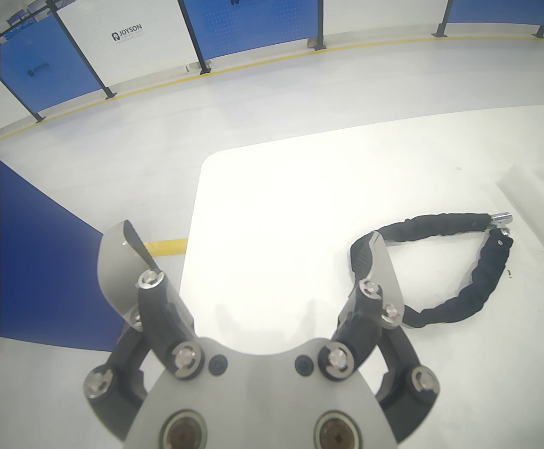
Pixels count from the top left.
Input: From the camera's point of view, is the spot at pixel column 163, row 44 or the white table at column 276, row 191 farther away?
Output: The spot at pixel column 163, row 44.
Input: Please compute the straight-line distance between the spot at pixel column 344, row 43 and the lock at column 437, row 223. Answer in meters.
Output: Approximately 3.10 m.
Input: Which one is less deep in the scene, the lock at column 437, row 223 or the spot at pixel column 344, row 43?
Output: The lock at column 437, row 223.
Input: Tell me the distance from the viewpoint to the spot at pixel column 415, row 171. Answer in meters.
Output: Approximately 0.38 m.
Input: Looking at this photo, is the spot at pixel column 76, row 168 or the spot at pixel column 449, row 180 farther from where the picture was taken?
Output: The spot at pixel column 76, row 168.
